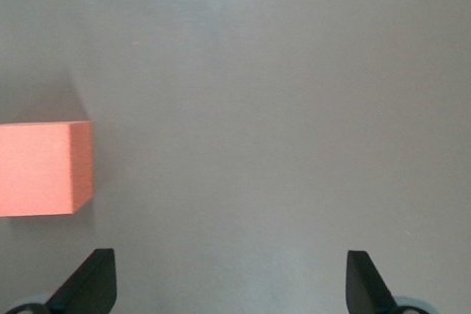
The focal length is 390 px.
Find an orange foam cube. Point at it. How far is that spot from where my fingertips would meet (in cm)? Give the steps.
Where the fingertips would meet: at (230, 273), depth ≈ 16.4 cm
Orange foam cube: at (27, 168), depth ≈ 25.1 cm
Forward = object depth − fingertip depth = 25.1 − 16.4 = 8.7 cm
Right of the fingertips ≈ -13.6 cm
Down from the fingertips ≈ -3.4 cm
Distance = √(forward² + right² + down²) = √(8.7² + (-13.6)² + (-3.4)²) = 16.5 cm
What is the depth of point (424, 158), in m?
0.362
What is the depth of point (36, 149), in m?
0.252
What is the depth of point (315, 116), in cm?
34.2
